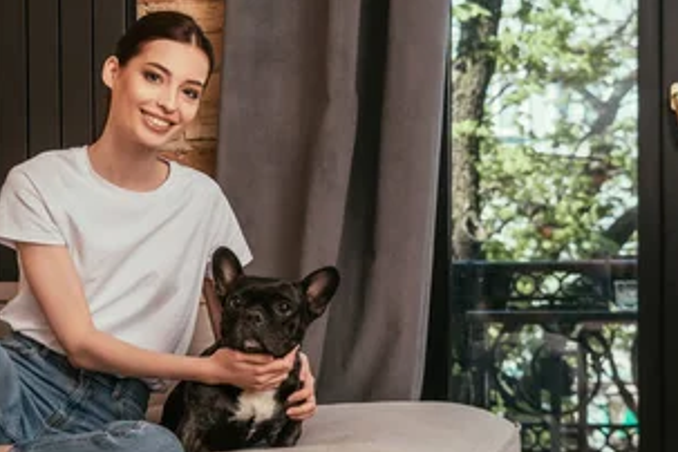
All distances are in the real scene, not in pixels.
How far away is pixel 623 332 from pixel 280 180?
0.95 m

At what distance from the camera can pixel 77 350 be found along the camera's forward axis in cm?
225

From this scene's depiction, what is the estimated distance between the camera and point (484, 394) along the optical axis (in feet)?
11.1

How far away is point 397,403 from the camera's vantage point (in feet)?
8.92

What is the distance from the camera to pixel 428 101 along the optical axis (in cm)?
313

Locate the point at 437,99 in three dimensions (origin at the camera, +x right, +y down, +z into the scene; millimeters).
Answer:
(237, -306, 3132)

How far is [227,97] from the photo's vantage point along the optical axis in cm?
323

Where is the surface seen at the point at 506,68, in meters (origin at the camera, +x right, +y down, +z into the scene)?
(0.43, -0.41, 3.37)

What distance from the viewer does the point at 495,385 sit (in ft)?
11.1

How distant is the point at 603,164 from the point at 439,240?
0.45 metres

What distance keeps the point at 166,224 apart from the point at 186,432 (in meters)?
0.43

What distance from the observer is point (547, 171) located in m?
3.34

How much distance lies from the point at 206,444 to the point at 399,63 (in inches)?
48.3

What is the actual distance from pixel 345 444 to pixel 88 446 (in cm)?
43

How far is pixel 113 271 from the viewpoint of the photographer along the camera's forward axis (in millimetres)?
2415

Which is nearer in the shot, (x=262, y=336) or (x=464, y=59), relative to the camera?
(x=262, y=336)

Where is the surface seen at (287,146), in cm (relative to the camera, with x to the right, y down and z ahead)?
(-13, -20, 324)

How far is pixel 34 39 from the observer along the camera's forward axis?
133 inches

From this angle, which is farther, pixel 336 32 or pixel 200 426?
pixel 336 32

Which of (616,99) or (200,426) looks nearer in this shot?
(200,426)

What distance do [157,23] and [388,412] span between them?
0.89 m
